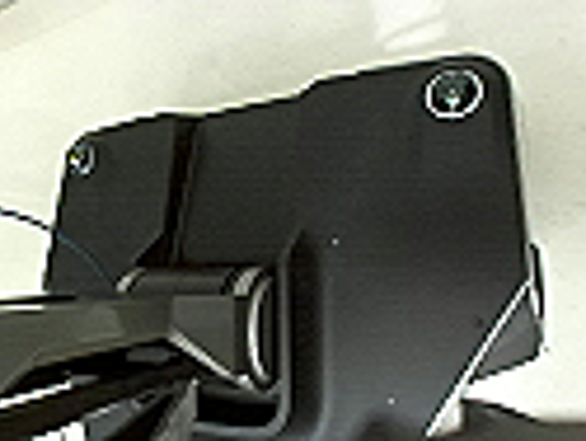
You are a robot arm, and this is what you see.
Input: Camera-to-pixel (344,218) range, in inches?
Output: 18.2
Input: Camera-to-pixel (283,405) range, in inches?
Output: 16.1
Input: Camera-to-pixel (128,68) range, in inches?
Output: 39.3
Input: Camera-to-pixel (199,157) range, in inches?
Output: 24.5
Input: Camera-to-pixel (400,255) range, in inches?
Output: 17.2
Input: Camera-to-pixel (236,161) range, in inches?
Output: 23.2
